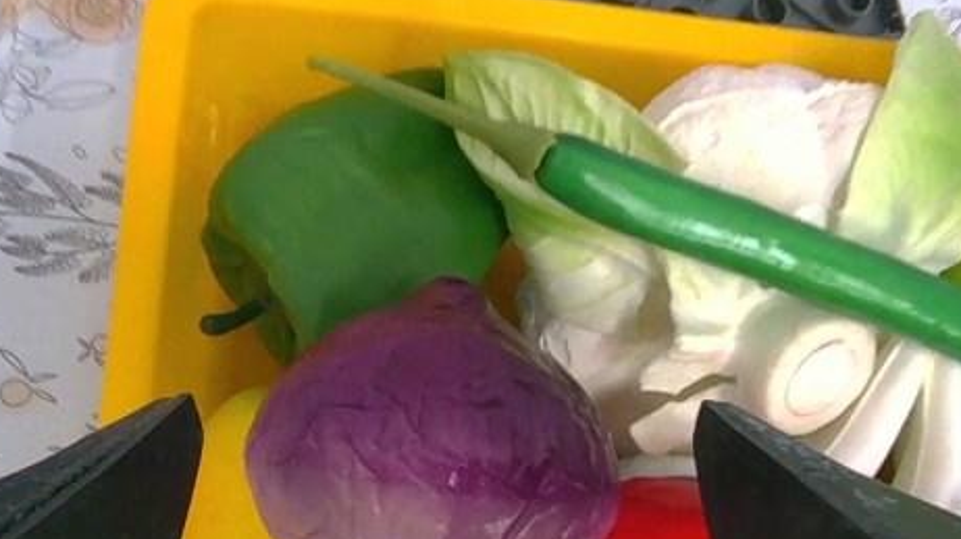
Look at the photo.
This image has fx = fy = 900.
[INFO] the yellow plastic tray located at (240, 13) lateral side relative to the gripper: left
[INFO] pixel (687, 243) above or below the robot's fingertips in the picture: above
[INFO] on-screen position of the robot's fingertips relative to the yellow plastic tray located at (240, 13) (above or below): below
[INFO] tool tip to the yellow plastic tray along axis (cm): 11.8
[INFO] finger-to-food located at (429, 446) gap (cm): 0.6
